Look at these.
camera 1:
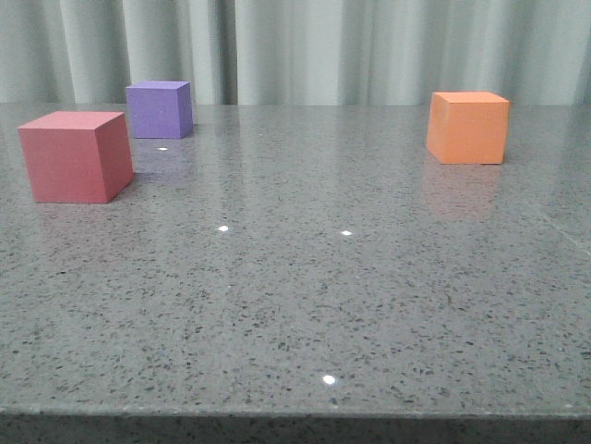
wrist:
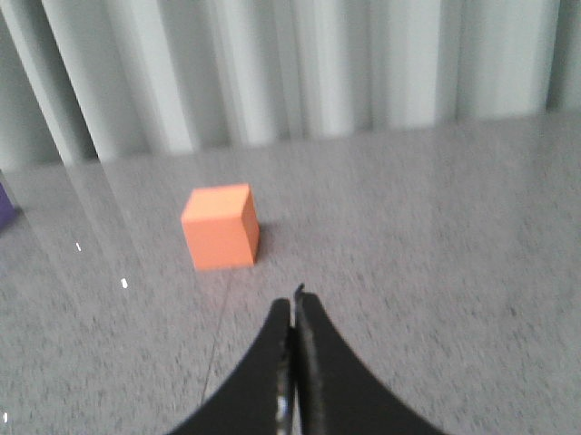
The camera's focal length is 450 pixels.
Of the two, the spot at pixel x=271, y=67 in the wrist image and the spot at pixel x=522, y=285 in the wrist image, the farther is the spot at pixel x=271, y=67 in the wrist image.
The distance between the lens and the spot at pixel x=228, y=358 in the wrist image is 351 mm.
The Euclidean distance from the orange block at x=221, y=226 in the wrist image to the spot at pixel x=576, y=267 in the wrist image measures 315 mm.
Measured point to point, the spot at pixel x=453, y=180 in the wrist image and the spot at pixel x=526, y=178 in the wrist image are 79 mm apart.
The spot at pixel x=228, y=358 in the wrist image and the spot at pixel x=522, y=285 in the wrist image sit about 250 mm from each other.
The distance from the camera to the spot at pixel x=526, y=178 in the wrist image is 523 mm.
